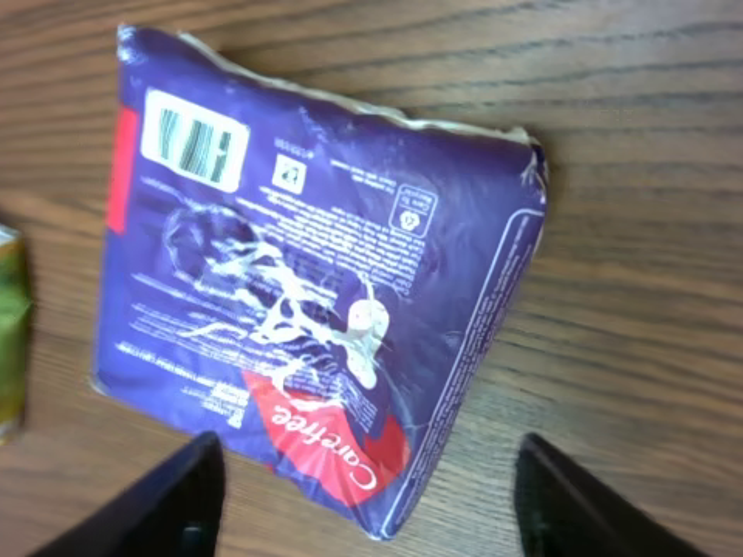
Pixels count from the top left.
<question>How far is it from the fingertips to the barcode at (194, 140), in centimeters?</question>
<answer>9.6</answer>
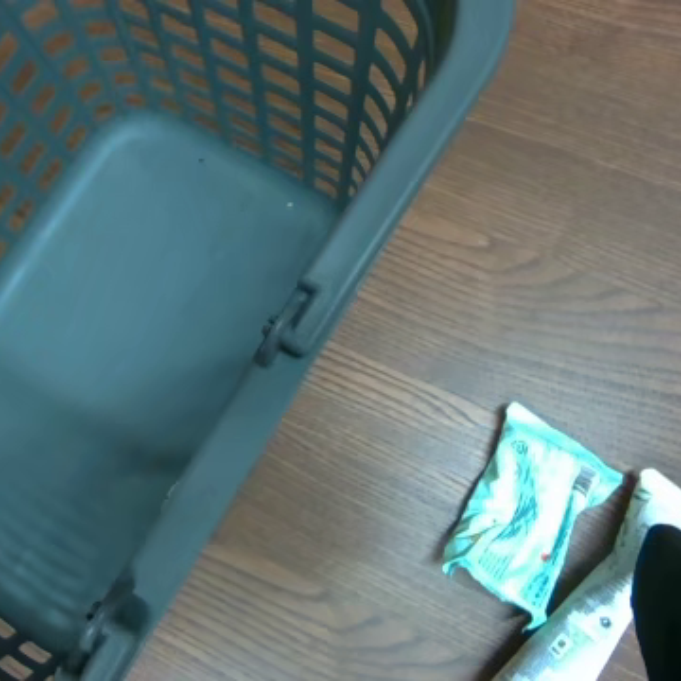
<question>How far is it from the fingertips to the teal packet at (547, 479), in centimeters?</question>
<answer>35.1</answer>
